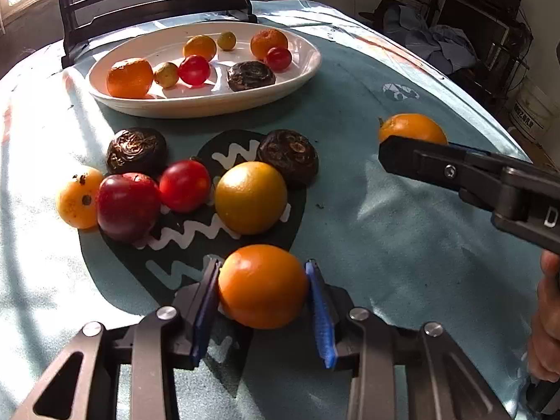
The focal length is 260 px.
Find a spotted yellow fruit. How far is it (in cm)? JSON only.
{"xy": [79, 197], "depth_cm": 12.1}
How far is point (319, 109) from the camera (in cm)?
22.5
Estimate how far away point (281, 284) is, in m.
0.09
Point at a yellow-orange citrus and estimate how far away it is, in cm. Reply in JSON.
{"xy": [250, 197], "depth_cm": 12.7}
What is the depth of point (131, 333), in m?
0.07
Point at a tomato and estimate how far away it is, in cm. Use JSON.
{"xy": [185, 186], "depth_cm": 13.9}
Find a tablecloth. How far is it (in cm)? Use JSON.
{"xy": [387, 227], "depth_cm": 15.2}
